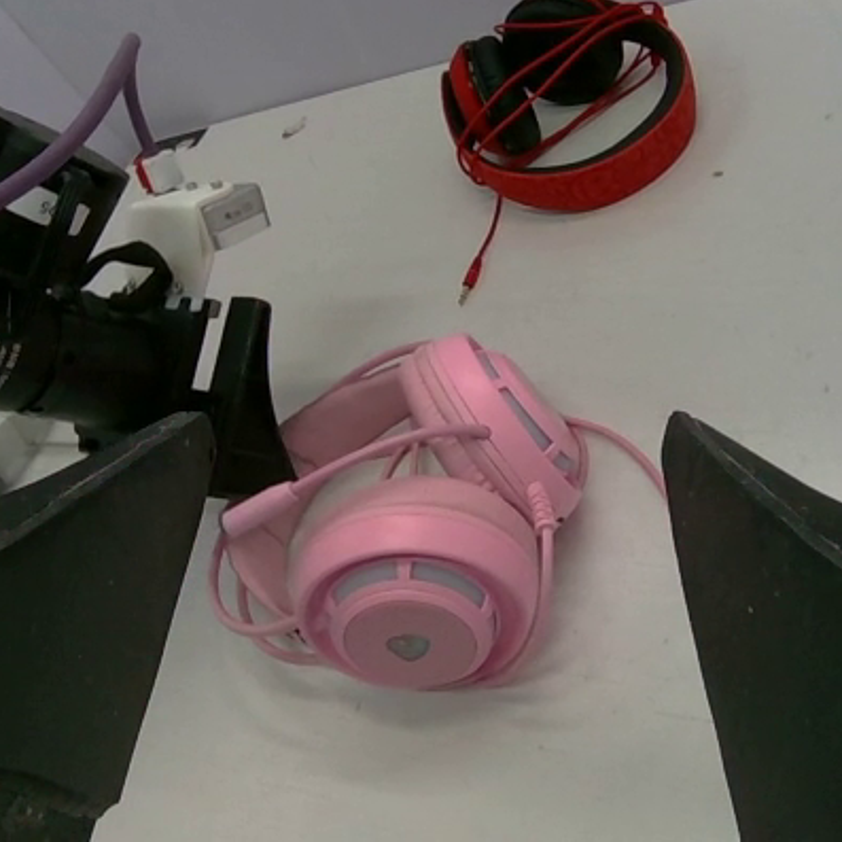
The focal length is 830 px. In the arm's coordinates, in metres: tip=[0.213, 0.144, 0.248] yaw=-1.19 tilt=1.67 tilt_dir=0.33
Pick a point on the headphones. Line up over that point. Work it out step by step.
Headphones: pixel (410, 582)
Spot straight below the gripper: (740, 807)
Offset right in the picture ~ -0.089 m
Offset up in the picture ~ 0.067 m
Picture right, in the arm's axes = (cos(yaw), sin(yaw)) = (cos(-1.19), sin(-1.19)) = (0.372, -0.928)
Picture up, in the arm's axes = (-sin(yaw), cos(yaw)) = (0.928, 0.372)
Move = offset right * picture right + offset up * picture up = -0.089 * (0.372, -0.928) + 0.067 * (0.928, 0.372) = (0.029, 0.108) m
New position = tip + move = (0.213, 0.144) + (0.029, 0.108) = (0.242, 0.252) m
Length of the move = sqrt(0.029**2 + 0.108**2) = 0.112 m
Lined up to begin with (within 0.02 m)? 0.112 >= 0.02, so no
